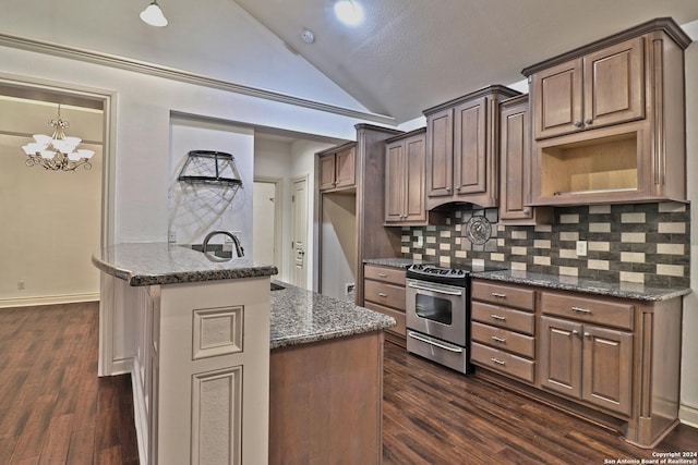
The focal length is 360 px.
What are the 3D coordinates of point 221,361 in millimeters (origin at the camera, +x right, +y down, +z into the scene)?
(-379, 384, 1060)

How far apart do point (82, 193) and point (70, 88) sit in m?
3.51

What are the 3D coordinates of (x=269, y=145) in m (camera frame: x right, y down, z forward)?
(-1.34, -1.48, 6.02)

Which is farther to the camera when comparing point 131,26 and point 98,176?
point 98,176

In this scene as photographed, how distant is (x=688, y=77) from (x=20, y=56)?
184 inches

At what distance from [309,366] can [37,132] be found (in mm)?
5965

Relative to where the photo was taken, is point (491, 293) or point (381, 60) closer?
point (491, 293)

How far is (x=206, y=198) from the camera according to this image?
11.4 feet

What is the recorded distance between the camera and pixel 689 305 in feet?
7.53

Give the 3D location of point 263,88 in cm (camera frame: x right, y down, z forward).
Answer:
(-88, -148, 365)

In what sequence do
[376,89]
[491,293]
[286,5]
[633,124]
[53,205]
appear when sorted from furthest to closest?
[53,205]
[376,89]
[286,5]
[491,293]
[633,124]

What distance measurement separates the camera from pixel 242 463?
1102 millimetres

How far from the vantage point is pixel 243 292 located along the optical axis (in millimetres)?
1083

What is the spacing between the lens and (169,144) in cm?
321

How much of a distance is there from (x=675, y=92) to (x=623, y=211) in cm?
81

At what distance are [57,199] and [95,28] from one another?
3.64 meters

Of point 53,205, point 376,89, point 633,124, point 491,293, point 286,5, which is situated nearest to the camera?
point 633,124

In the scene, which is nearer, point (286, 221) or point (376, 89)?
point (376, 89)

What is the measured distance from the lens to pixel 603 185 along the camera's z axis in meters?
2.67

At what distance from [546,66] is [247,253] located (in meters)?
3.03

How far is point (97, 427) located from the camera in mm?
2176

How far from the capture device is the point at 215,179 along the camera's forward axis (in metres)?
3.42

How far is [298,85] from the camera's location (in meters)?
3.88
